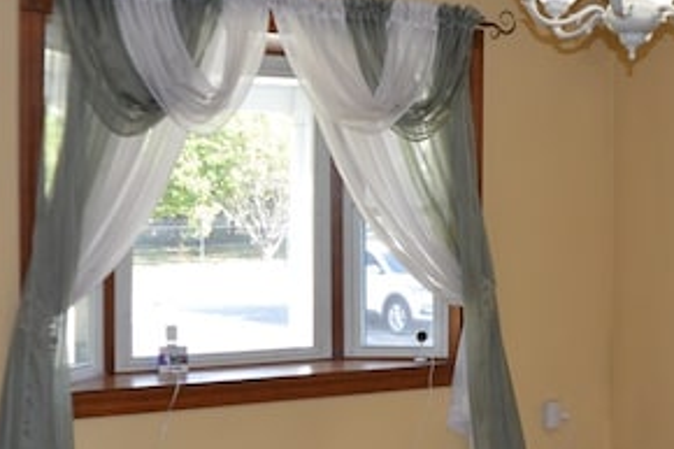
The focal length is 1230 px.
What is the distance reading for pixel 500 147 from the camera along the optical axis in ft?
18.8

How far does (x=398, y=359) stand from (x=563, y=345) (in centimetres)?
86

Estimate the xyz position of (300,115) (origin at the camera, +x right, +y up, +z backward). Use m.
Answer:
(-0.16, 0.49, -5.60)

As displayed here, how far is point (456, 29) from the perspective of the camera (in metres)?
5.48

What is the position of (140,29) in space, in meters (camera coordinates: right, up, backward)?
(-0.75, 0.75, -4.84)

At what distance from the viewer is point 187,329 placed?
5407 millimetres

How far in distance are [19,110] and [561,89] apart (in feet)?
8.39

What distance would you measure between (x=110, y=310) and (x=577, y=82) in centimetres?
247

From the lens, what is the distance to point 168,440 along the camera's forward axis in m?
5.03

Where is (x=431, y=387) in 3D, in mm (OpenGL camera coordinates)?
(428, -739, -5573)

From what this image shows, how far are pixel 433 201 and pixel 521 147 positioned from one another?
0.65 meters

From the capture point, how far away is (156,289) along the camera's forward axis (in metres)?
5.33

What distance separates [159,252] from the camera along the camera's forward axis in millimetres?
5332

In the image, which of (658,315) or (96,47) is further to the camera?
(658,315)

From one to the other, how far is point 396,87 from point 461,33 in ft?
1.47

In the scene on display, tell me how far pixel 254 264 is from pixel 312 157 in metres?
0.55

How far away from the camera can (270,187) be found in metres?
5.57

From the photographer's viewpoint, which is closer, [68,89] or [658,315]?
[68,89]

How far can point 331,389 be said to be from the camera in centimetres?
533

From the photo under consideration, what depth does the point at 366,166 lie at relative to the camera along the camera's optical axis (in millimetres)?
5265

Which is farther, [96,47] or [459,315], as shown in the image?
[459,315]
